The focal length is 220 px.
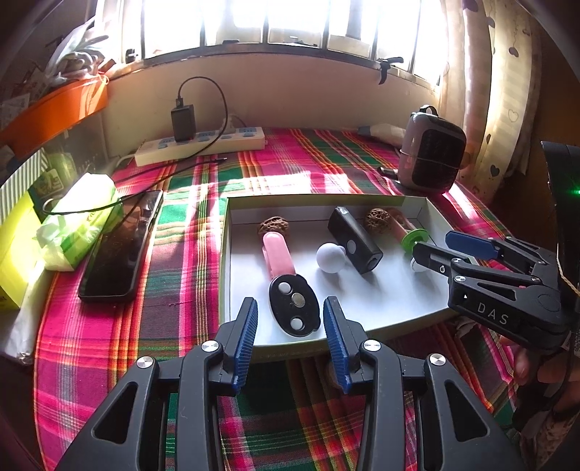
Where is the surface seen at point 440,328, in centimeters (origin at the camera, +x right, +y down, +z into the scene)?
(13.7, 7.4, 15.9)

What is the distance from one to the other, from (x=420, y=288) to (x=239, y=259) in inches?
6.87

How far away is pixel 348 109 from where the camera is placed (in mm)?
482

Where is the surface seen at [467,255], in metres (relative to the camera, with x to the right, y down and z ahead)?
(0.175, 0.009, 0.169)

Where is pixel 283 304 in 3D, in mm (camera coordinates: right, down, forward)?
(-4, 39, 144)

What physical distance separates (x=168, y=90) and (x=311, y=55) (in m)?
0.33

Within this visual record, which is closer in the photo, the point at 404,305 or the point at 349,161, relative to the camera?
the point at 404,305

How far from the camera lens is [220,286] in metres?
0.14

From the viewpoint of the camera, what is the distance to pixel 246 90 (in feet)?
1.31

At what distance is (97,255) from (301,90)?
50.8 cm

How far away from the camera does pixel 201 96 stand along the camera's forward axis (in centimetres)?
37.9

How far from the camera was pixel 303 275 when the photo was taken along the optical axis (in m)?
0.19

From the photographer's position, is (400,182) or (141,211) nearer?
(141,211)

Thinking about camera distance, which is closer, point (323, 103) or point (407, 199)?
point (407, 199)

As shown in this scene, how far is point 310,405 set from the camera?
0.12 meters

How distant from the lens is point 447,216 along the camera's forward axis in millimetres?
287

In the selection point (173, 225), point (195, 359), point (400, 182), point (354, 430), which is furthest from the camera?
point (400, 182)

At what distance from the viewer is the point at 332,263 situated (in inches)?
7.17

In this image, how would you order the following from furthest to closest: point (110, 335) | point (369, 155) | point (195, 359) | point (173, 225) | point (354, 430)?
point (369, 155), point (173, 225), point (110, 335), point (354, 430), point (195, 359)

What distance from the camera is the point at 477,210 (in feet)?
1.06

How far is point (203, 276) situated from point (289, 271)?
3.02 inches

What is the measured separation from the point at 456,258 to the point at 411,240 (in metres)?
0.08

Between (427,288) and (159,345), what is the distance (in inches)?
9.52
